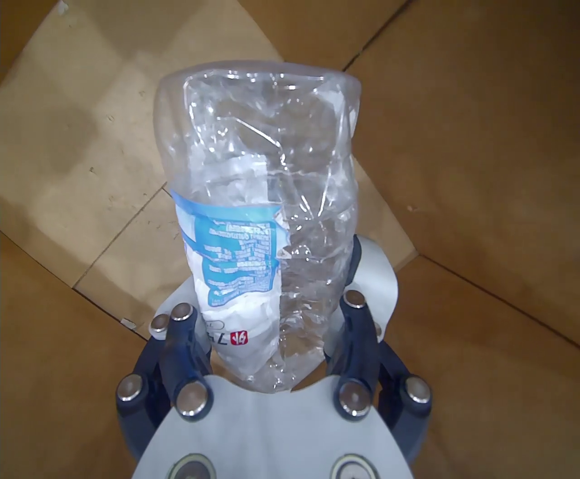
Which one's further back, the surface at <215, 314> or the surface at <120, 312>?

surface at <120, 312>

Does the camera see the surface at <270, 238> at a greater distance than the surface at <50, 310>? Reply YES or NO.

NO

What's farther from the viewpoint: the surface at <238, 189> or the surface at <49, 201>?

surface at <49, 201>

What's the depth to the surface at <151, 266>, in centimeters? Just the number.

16.4

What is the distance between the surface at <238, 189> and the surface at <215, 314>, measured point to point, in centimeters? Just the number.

4.7

